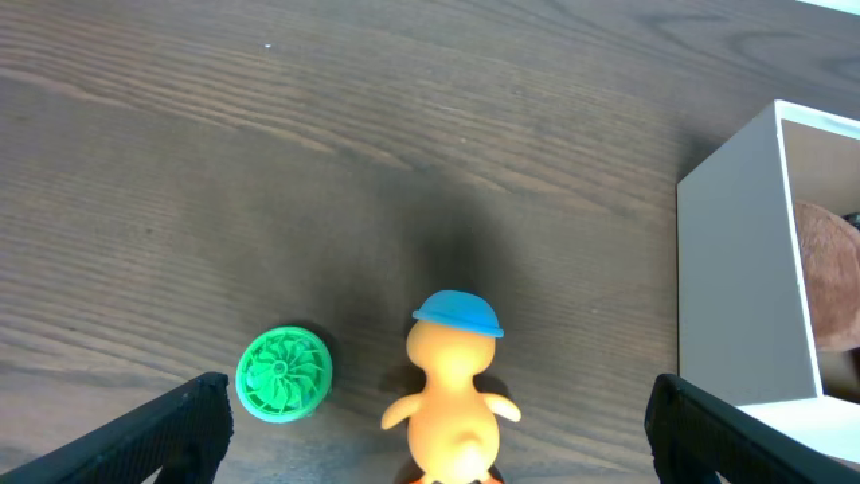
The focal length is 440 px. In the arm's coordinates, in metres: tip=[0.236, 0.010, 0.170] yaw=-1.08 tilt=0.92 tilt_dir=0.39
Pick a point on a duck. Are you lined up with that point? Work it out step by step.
Duck: pixel (452, 432)
Where the gripper would land if lowered vertically: (388, 434)
Offset right in the image ≈ 0.030 m
Offset up in the image ≈ 0.000 m
Image right, in the arm's axes = (cos(yaw), sin(yaw)) = (cos(-1.08), sin(-1.08)) = (0.471, -0.882)
Image up, in the arm's axes = (-sin(yaw), cos(yaw)) = (0.882, 0.471)
Move = offset right × image right + offset up × image up = 0.030 × (0.471, -0.882) + 0.000 × (0.882, 0.471) = (0.014, -0.026) m
Goal = tip + move = (0.236, 0.010) + (0.014, -0.026) = (0.250, -0.016) m
Length of the move = √(0.014² + (-0.026)²) = 0.030 m
Lined up (within 0.02 m)? 0.030 ≥ 0.02, so no
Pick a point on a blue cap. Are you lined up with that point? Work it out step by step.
Blue cap: pixel (458, 309)
Where the gripper would land if lowered vertically: (388, 434)
Offset right in the image ≈ 0.034 m
Offset up in the image ≈ 0.064 m
Image right, in the arm's axes = (cos(yaw), sin(yaw)) = (cos(-1.08), sin(-1.08)) = (0.471, -0.882)
Image up, in the arm's axes = (-sin(yaw), cos(yaw)) = (0.882, 0.471)
Move = offset right × image right + offset up × image up = 0.034 × (0.471, -0.882) + 0.064 × (0.882, 0.471) = (0.072, 0.000) m
Goal = tip + move = (0.236, 0.010) + (0.072, 0.000) = (0.308, 0.010) m
Length of the move = √(0.072² + 0.000²) = 0.072 m
Lined up (within 0.02 m)? 0.072 ≥ 0.02, so no
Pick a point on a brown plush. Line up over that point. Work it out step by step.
Brown plush: pixel (828, 235)
Where the gripper would land if lowered vertically: (388, 434)
Offset right in the image ≈ 0.243 m
Offset up in the image ≈ 0.105 m
Image right, in the arm's axes = (cos(yaw), sin(yaw)) = (cos(-1.08), sin(-1.08)) = (0.471, -0.882)
Image up, in the arm's axes = (-sin(yaw), cos(yaw)) = (0.882, 0.471)
Move = offset right × image right + offset up × image up = 0.243 × (0.471, -0.882) + 0.105 × (0.882, 0.471) = (0.207, -0.165) m
Goal = tip + move = (0.236, 0.010) + (0.207, -0.165) = (0.443, -0.155) m
Length of the move = √(0.207² + (-0.165)²) = 0.265 m
Lined up already (within 0.02 m)? 0.265 ≥ 0.02, so no
